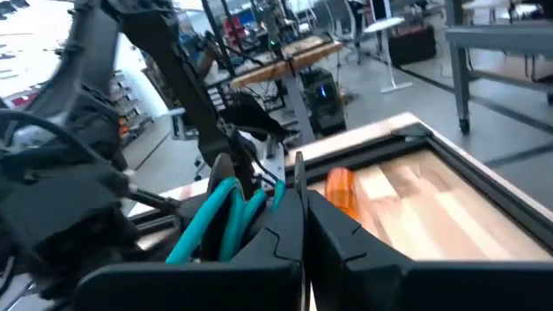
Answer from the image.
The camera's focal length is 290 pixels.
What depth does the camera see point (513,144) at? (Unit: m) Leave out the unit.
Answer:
1.673
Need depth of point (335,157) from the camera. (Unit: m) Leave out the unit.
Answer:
0.602
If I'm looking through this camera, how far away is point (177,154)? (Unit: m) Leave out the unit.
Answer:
3.592
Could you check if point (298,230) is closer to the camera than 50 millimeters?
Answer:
no
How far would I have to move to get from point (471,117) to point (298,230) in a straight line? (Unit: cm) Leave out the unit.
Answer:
251.9
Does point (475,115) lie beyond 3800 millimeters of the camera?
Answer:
no
